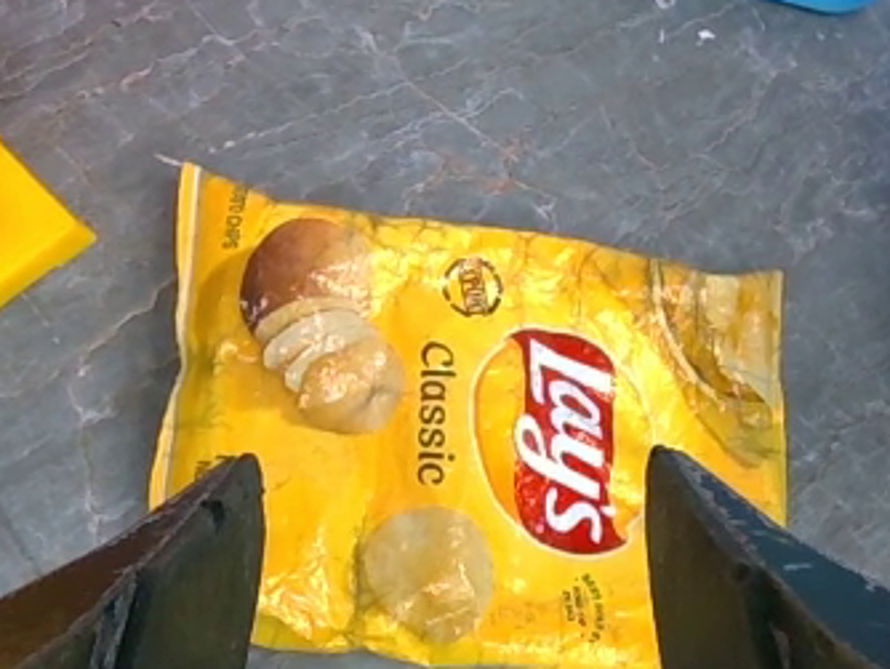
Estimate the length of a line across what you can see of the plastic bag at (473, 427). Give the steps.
Real size ≈ 16.3 cm
Edges: (446, 666), (496, 229)
Size in pixels = √((496 − 446)² + (666 − 229)²) = 440 px
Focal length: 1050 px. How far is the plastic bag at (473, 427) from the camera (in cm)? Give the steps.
Depth = focal length × real size ÷ size in pixels = 1050 × 16.3 ÷ 440 = 38.9 cm
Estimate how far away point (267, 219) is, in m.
0.370
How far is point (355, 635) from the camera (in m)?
0.336
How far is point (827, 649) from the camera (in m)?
0.080
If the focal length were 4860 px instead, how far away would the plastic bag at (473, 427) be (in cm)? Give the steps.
Depth = focal length × real size ÷ size in pixels = 4860 × 16.3 ÷ 440 = 180.0 cm
